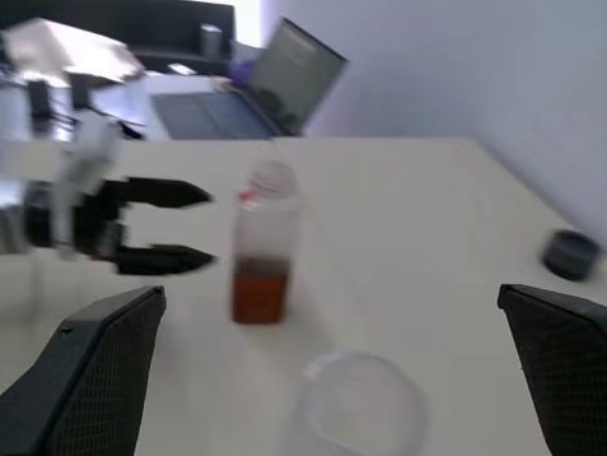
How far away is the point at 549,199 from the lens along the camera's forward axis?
2.528 feet

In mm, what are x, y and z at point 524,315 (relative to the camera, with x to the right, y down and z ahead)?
(42, 17, 95)

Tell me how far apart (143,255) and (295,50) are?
81.6 cm

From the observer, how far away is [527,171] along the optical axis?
80.6 centimetres

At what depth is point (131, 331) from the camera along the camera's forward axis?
0.271ft

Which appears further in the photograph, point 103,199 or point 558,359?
point 103,199

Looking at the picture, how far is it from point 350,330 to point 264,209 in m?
0.158

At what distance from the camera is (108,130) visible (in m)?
0.348

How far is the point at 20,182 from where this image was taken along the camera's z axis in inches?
14.34

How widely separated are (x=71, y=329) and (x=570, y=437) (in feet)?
0.261

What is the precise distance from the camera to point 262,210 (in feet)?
1.347

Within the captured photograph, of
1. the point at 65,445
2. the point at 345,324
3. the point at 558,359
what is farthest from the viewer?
the point at 345,324

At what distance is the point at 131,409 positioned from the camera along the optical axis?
0.080m

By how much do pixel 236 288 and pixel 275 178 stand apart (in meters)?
0.107

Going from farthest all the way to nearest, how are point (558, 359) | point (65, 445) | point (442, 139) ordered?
point (442, 139), point (558, 359), point (65, 445)

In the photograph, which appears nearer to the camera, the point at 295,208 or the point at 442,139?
the point at 295,208

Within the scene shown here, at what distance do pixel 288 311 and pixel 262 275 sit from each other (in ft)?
0.228

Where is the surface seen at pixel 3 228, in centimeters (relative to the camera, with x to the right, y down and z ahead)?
(-21.6, 0.1, 35.1)

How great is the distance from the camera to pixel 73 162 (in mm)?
324

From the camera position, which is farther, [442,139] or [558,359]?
[442,139]

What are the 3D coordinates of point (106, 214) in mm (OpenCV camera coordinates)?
(-146, -10, 365)

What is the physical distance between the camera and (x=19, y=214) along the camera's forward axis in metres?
0.352

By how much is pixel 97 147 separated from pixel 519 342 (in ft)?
1.001
